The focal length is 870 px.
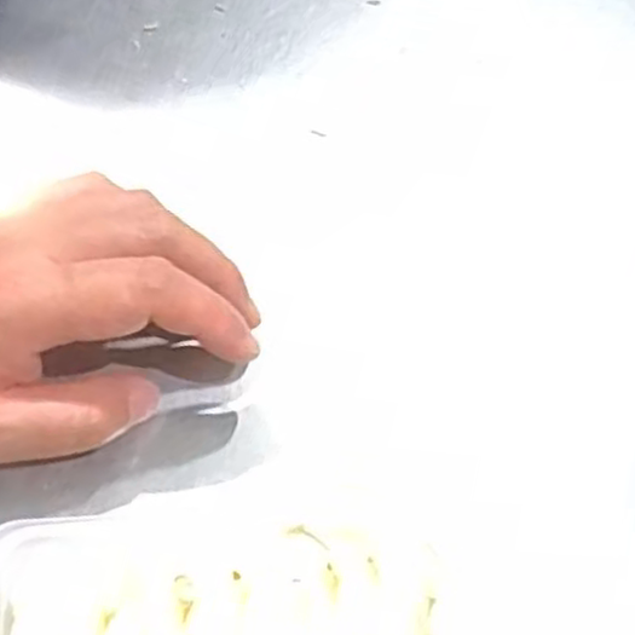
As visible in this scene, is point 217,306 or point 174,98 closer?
point 217,306

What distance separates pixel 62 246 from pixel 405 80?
0.199 m

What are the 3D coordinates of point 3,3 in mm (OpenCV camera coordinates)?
(-148, -148, 405)

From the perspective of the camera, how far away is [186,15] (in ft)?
1.339

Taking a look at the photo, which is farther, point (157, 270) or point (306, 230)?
point (306, 230)

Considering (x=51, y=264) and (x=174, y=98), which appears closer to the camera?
(x=51, y=264)

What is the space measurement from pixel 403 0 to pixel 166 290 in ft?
0.746

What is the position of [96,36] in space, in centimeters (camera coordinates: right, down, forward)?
(-10.3, -13.0, 40.1)

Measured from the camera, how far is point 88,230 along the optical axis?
0.933ft

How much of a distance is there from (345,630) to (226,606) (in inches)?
1.39

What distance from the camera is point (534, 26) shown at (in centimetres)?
42.3

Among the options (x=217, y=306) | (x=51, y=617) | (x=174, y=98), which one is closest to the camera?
(x=51, y=617)

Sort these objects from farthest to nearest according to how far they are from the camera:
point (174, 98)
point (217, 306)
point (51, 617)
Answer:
point (174, 98) → point (217, 306) → point (51, 617)

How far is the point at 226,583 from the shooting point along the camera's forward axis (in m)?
0.256

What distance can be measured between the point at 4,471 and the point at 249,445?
0.086 meters

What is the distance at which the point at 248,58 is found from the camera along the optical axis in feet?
1.293

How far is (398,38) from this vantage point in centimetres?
41.6

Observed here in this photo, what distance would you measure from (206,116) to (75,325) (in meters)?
0.160

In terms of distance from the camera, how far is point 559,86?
15.93 inches

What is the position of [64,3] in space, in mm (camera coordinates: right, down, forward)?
(-120, -149, 410)

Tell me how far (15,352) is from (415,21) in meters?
0.257

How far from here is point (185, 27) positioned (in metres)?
0.403

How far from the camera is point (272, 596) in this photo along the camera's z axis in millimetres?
257
